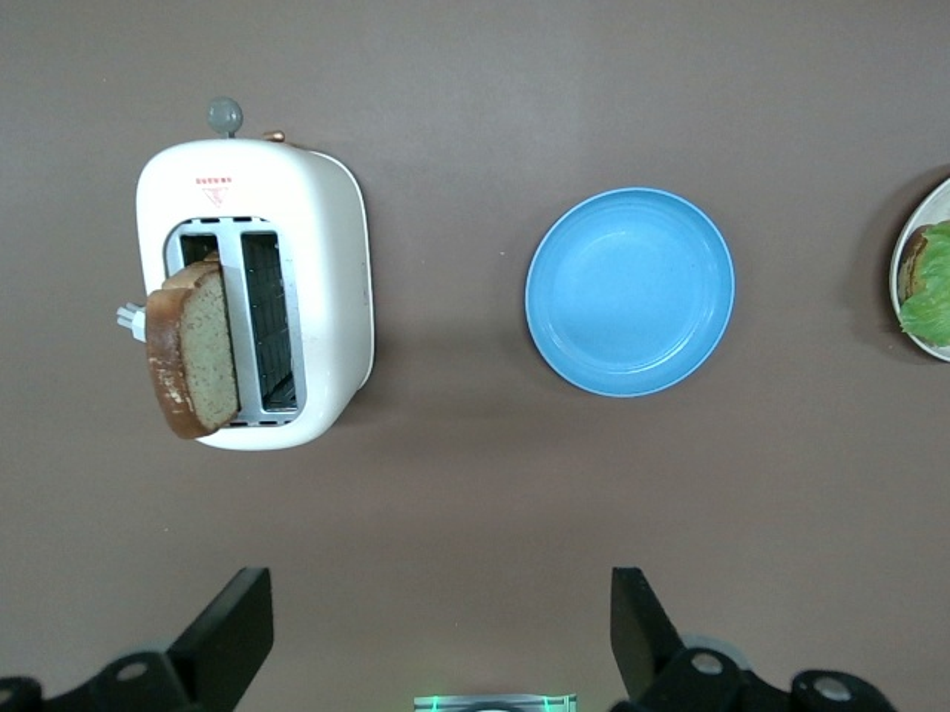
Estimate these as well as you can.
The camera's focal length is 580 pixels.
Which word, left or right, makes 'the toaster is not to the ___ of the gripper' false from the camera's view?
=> Left.
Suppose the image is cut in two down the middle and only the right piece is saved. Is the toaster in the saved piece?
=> No.
